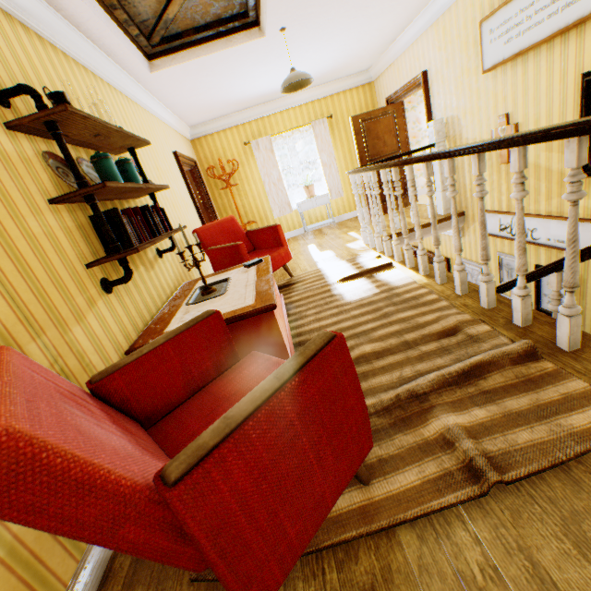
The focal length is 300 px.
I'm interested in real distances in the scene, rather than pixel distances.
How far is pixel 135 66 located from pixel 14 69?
7.28ft

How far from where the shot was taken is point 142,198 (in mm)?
3260

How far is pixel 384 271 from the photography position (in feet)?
12.3

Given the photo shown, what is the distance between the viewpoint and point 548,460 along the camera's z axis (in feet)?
4.12

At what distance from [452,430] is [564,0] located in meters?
4.13

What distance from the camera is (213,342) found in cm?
164

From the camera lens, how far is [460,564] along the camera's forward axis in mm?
1056

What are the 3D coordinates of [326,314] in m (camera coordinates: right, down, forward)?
(0.33, 0.20, 3.13)

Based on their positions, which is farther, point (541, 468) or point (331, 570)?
point (541, 468)

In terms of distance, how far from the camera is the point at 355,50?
5.47 meters

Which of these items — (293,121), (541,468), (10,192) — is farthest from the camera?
(293,121)

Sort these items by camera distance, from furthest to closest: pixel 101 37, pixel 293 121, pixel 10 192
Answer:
pixel 293 121 > pixel 101 37 > pixel 10 192

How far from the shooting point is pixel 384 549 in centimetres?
116

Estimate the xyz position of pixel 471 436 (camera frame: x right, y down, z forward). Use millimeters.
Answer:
(858, 687, 1441)

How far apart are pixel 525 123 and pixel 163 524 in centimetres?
512

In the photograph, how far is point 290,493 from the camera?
878 millimetres

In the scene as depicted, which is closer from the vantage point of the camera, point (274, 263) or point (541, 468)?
point (541, 468)

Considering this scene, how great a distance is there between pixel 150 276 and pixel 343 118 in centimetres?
668

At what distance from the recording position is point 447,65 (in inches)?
183

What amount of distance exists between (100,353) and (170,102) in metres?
5.01

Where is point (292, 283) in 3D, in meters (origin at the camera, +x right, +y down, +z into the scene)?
(-0.05, -0.17, 4.32)

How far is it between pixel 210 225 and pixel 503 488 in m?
4.27
